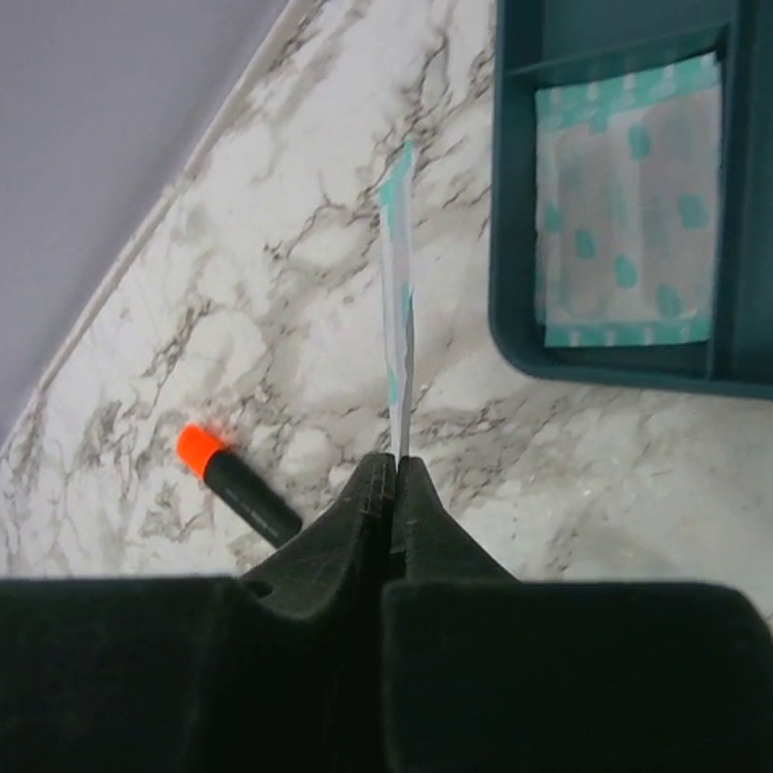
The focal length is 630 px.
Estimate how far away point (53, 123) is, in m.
0.342
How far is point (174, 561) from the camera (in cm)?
44.7
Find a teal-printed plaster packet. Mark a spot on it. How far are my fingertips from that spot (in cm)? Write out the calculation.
Where the fingertips would meet: pixel (397, 474), depth ≈ 14.9 cm
Teal-printed plaster packet: pixel (630, 144), depth ≈ 21.9 cm
Ahead = object depth - fingertip depth = 21.9 - 14.9 = 7.0 cm
Right of the fingertips ≈ 7.9 cm
Down from the fingertips ≈ -10.6 cm
Total distance = sqrt(ahead^2 + right^2 + down^2) = sqrt(7.0^2 + 7.9^2 + (-10.6)^2) = 15.0 cm
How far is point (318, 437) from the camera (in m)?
0.340
